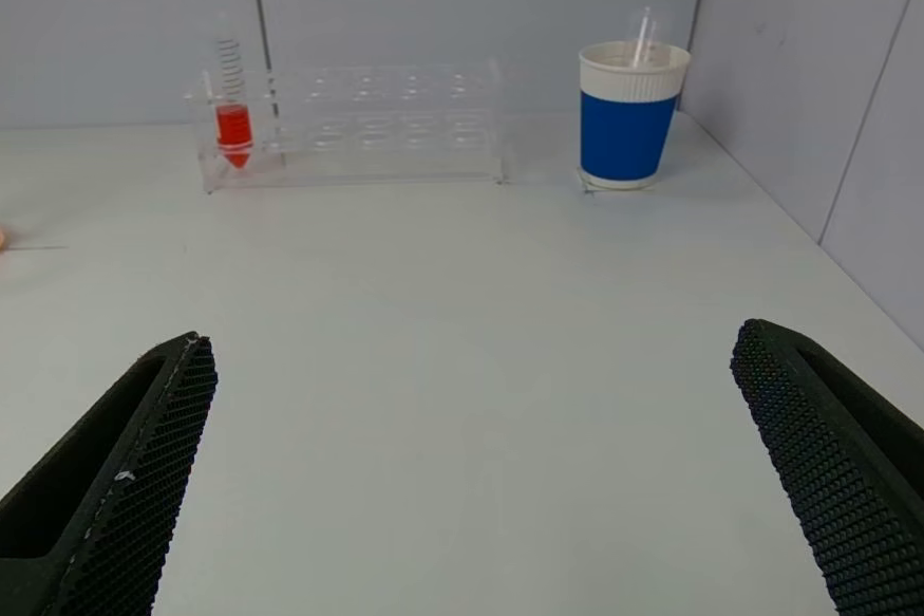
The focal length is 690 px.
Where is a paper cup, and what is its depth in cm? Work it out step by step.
Location: (629, 96)
Edges: (635, 41), (635, 188)
Apparent span = 188 - 41 = 147 px
True span ≈ 11.0 cm
Depth = focal length × true span / apparent span = 690 × 11.0 / 147 = 51.6 cm
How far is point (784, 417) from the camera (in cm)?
10.8
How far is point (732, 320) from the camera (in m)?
0.380
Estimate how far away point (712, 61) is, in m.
0.602
